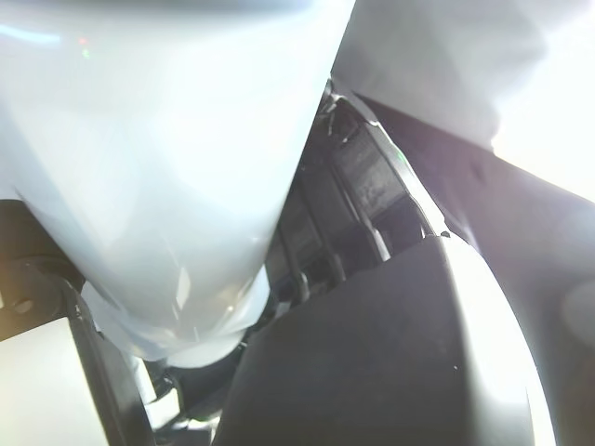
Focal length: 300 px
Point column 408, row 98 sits 43.3 cm from the camera.
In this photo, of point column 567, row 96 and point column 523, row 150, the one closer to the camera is point column 567, row 96.
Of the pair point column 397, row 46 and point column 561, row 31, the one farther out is point column 397, row 46.
